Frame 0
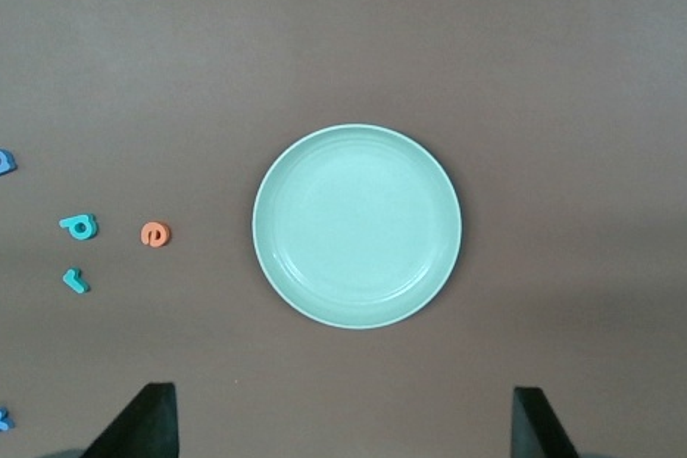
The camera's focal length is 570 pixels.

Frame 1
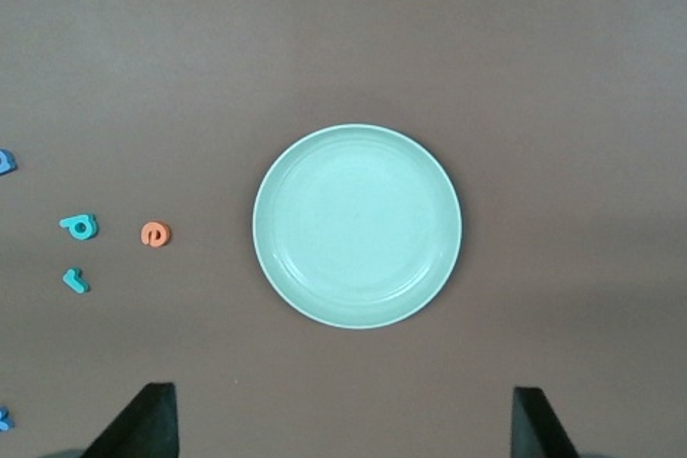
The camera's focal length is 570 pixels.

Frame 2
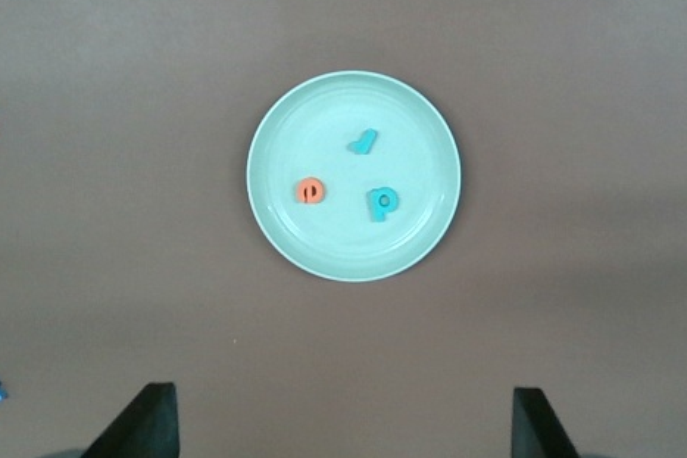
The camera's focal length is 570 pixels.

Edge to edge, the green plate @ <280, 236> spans 200 millimeters.
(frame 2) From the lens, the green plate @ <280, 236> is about 548 millimeters away.
